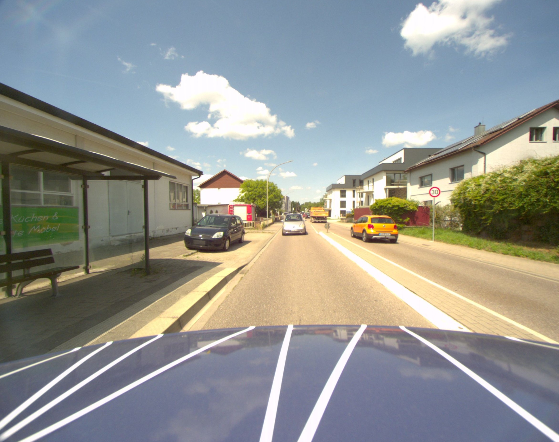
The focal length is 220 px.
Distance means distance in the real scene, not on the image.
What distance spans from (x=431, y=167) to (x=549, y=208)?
66.1ft

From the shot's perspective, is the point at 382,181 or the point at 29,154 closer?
the point at 29,154

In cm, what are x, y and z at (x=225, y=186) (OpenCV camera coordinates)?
(-1008, -664, 4152)

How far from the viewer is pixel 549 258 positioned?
651 centimetres

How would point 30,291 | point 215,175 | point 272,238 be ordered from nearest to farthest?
point 30,291 → point 272,238 → point 215,175

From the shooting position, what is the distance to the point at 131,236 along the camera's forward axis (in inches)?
442

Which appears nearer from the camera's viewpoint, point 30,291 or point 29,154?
point 29,154

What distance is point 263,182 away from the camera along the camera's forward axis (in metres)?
37.7

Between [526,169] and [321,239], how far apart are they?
9216 mm

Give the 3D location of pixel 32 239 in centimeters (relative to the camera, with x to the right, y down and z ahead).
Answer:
(-769, 58, 724)

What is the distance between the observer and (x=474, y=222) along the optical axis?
10.3 metres

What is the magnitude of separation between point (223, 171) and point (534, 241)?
133ft

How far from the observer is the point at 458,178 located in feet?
65.7

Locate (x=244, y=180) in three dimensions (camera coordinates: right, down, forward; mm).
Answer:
(-6027, -7291, 38916)

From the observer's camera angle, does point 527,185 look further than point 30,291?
Yes

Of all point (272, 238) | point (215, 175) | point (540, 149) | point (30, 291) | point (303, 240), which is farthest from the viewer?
point (215, 175)

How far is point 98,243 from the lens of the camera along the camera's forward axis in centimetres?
945

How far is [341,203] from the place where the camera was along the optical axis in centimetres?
7131

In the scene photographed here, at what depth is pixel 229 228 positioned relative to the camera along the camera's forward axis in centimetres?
936

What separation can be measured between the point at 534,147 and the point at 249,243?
80.3 feet

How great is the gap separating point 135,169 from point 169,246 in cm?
460

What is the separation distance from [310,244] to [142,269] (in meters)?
7.83

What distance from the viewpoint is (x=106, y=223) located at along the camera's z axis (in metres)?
9.80
